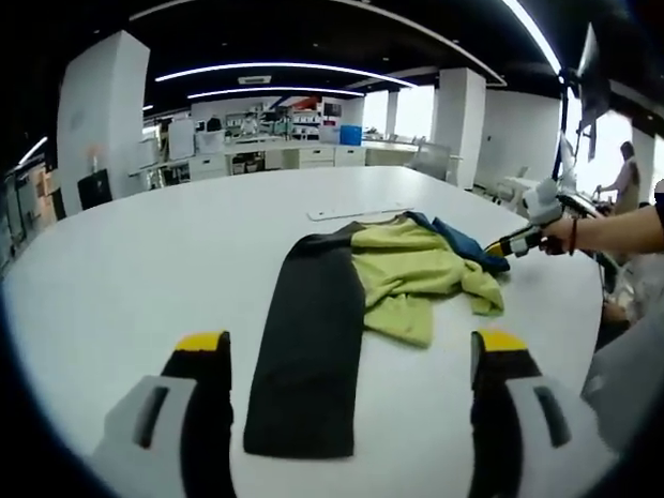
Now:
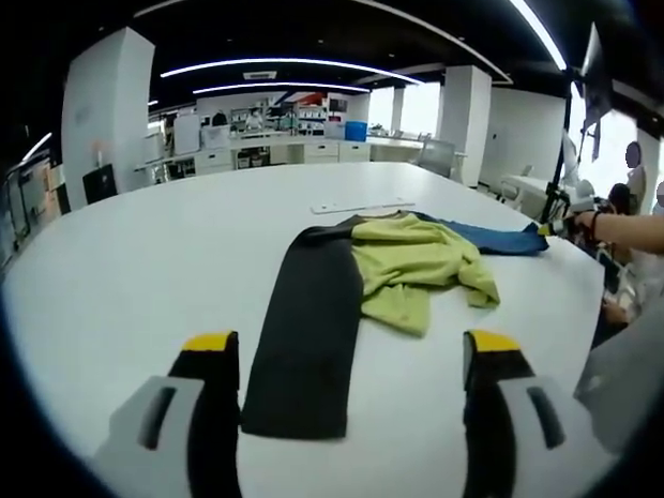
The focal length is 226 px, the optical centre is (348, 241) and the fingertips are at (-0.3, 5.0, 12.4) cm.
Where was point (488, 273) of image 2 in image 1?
[492, 280]
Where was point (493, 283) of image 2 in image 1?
[497, 290]
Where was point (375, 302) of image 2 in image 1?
[378, 313]
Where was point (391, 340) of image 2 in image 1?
[395, 352]
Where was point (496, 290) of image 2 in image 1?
[500, 297]
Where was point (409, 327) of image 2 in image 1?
[413, 338]
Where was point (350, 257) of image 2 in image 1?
[350, 266]
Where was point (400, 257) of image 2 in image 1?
[401, 265]
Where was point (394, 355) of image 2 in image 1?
[399, 367]
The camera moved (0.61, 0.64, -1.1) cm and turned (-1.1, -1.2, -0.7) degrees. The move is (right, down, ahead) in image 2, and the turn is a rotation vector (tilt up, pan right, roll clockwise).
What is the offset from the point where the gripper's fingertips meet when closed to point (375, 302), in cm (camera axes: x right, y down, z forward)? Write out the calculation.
Match in image 1: (378, 313)
Lens distortion: small
Corrected for the turn = (378, 313) rotated by (1.1, 1.2, 0.7) degrees = (382, 309)
Parallax in x = 382 − 375 = 7 px, too small to triangulate
Estimated depth ≈ 27.7 cm
Right of the camera ≈ 3.3 cm
Down from the camera ≈ 7.8 cm
From the fingertips = (right, down, depth) − fingertips = (3.3, 7.8, 27.7) − (-0.3, 5.0, 12.4) = (3.6, 2.8, 15.3) cm
Is that point where the fingertips would close? no
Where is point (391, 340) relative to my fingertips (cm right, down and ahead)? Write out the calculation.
Match in image 1: (395, 352)
Lens distortion: small
Corrected for the turn = (395, 352) rotated by (1.1, 1.2, 0.7) degrees = (398, 348)
Parallax in y = 348 − 340 = 8 px, too small to triangulate
Estimated depth ≈ 23.0 cm
Right of the camera ≈ 4.7 cm
Down from the camera ≈ 10.9 cm
From the fingertips = (right, down, depth) − fingertips = (4.7, 10.9, 23.0) − (-0.3, 5.0, 12.4) = (5.0, 5.9, 10.6) cm
Is that point where the fingertips would close? no
